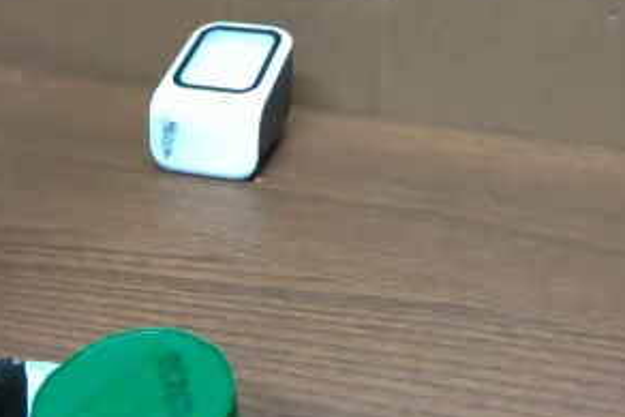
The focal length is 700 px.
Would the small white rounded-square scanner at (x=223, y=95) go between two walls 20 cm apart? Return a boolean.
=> true
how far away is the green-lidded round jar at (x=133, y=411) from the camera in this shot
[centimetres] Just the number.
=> 22.3
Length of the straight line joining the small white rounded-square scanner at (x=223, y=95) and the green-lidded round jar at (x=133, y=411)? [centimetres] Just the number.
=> 32.7
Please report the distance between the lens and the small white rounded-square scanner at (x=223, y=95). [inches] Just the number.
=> 20.6
